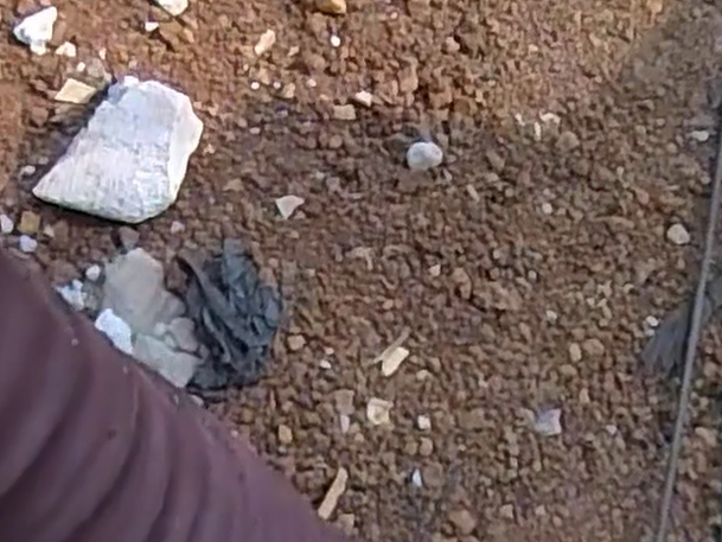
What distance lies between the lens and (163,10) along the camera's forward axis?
739 millimetres

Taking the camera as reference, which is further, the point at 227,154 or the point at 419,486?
the point at 227,154

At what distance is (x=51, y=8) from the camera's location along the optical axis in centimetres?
70.8

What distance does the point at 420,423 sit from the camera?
0.62 metres

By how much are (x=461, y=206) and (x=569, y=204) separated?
8.6cm

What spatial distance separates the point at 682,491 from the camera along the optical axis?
24.24 inches

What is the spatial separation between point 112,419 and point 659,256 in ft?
1.75

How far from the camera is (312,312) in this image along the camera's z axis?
648 mm

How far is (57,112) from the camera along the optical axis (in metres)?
0.69

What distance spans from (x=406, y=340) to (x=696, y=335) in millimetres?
211

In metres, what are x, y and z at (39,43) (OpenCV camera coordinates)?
(-0.280, -0.197, 0.705)

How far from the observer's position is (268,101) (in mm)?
712

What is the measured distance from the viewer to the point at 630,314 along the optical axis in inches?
25.78

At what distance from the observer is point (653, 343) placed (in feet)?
2.12

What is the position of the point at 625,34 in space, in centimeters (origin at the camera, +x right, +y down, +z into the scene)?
(23.5, -21.1, 74.8)

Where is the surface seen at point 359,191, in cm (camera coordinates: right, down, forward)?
(-0.2, -6.6, 68.7)

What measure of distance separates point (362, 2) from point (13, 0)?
315mm

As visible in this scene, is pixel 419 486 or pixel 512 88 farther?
pixel 512 88

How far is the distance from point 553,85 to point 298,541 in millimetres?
534

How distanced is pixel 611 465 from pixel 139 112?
41.7cm
